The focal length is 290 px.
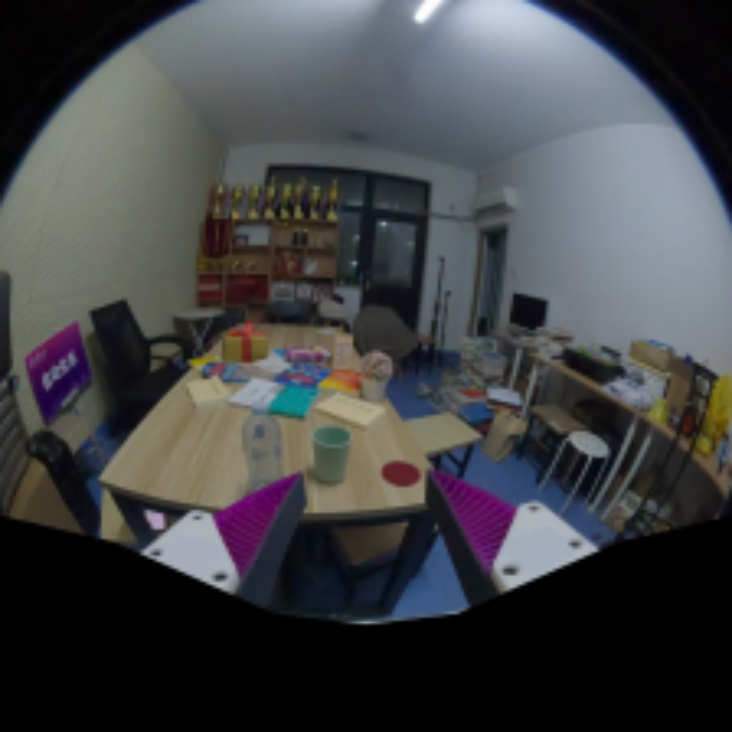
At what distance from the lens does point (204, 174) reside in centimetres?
220.8

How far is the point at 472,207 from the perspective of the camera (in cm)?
341.7

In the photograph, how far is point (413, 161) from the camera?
305.8 cm

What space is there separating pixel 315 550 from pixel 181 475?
0.83 m

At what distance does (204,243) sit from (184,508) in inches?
129.46

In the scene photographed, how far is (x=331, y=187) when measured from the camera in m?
3.00

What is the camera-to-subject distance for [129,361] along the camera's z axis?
4.340 feet

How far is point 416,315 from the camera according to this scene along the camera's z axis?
3834 mm

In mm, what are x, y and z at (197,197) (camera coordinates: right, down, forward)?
(-1839, -1802, 2260)

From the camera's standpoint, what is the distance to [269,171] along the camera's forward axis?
9.186 feet

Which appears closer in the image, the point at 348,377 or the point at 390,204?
the point at 348,377

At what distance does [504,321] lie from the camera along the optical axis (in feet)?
10.15

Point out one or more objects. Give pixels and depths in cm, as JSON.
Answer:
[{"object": "counter", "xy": [197, 465], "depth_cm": 54.0}, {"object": "small red dish", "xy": [403, 475], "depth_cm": 62.1}, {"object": "green cup", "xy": [331, 452], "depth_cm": 53.5}]

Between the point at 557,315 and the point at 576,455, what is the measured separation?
1.27m

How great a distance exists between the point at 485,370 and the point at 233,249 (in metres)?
3.09

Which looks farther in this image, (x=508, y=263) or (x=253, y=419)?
(x=508, y=263)

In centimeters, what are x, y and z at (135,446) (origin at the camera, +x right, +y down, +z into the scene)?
(-59.8, 21.0, 52.2)

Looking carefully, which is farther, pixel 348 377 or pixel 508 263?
pixel 508 263
